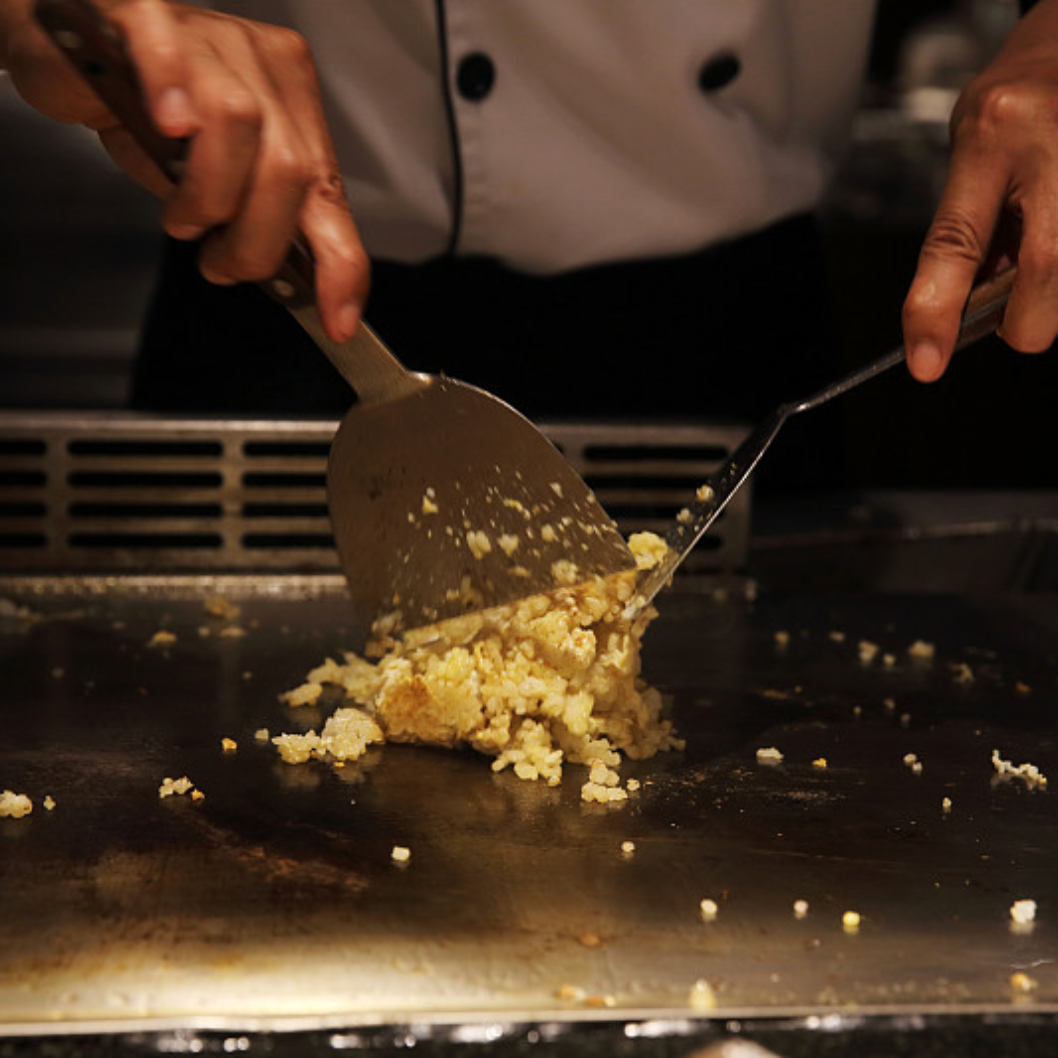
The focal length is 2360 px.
1. check: width of the spatula blade at <459, 509> < 20 centimeters? (Y/N)
Y
2. How far is the spatula blade at <459, 509> to the metal spatula at <979, 324>?
18.3 centimeters
3. How far away from the viewer does the metal spatula at <979, 324> sit?
78.5 centimeters
